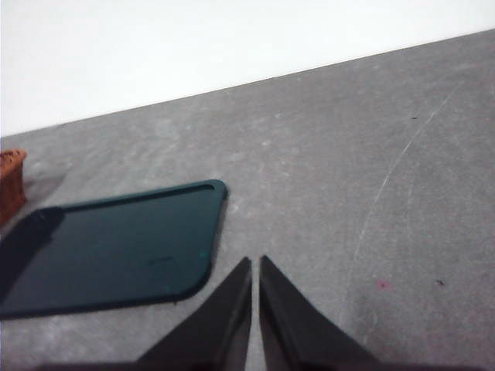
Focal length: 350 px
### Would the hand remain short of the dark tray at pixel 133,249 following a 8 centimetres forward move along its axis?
yep

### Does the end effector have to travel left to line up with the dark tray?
yep

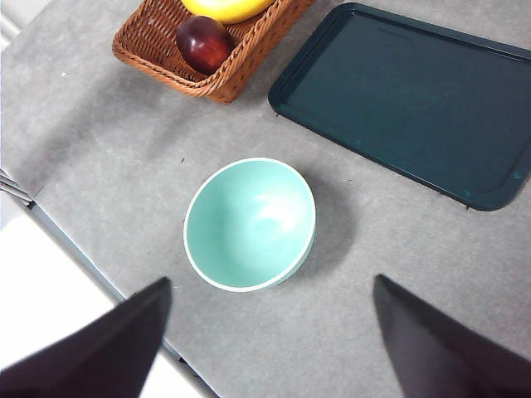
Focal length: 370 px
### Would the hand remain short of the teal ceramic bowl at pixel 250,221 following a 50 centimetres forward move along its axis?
nope

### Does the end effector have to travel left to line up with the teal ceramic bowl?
yep

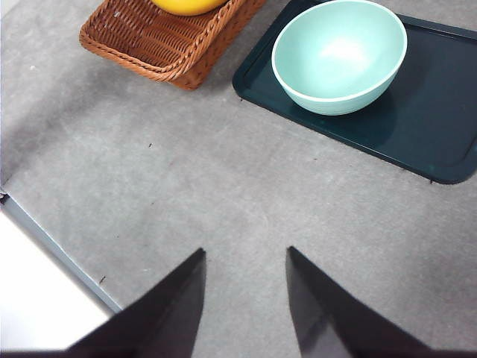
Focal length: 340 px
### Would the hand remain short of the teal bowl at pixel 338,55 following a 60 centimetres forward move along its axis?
nope

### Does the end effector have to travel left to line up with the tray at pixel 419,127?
nope

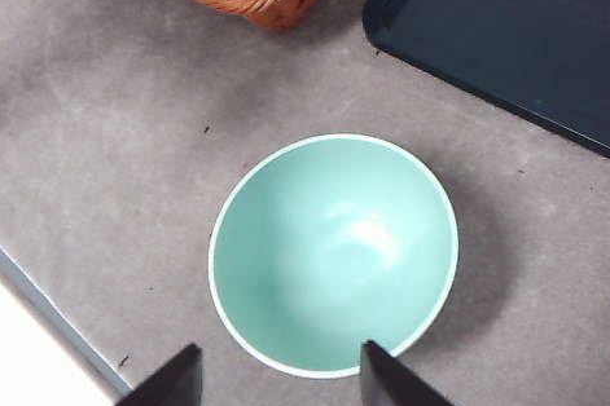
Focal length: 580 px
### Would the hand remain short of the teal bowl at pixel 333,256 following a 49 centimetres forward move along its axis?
nope

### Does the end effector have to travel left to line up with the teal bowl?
nope

